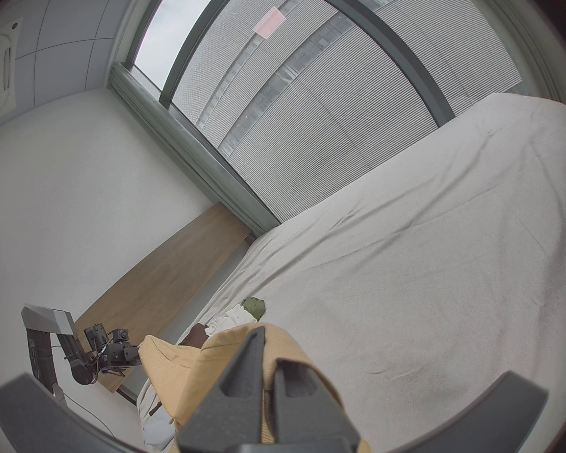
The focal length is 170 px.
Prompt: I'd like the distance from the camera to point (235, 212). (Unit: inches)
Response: 57 inches

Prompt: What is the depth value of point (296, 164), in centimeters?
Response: 123 centimeters

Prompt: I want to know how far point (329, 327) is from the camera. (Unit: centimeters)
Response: 31 centimeters

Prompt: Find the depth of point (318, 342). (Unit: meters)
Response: 0.30 meters

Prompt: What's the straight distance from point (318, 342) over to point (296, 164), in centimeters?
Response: 114 centimeters

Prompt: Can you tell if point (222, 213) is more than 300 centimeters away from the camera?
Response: no

